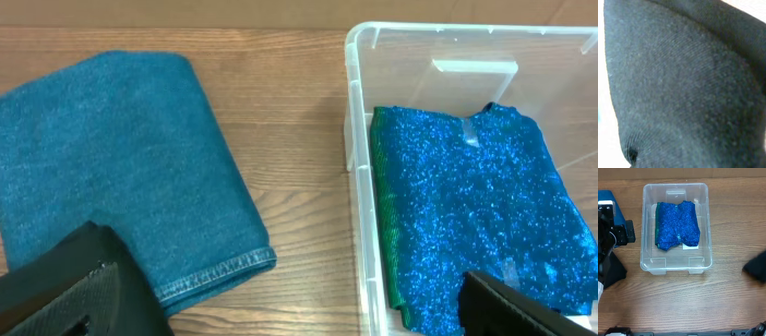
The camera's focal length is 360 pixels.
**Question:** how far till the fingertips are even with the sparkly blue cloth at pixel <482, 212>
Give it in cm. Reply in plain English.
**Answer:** The sparkly blue cloth at pixel <482, 212> lies ahead of the gripper tips, along the gripper axis, by 22 cm.

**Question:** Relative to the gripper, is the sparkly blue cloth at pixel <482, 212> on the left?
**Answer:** no

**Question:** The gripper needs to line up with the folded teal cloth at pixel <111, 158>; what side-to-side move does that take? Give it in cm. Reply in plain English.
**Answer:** With respect to the gripper tips, the lateral displacement of the folded teal cloth at pixel <111, 158> is 18 cm to the left.

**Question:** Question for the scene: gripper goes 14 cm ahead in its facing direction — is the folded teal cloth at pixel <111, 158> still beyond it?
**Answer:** yes

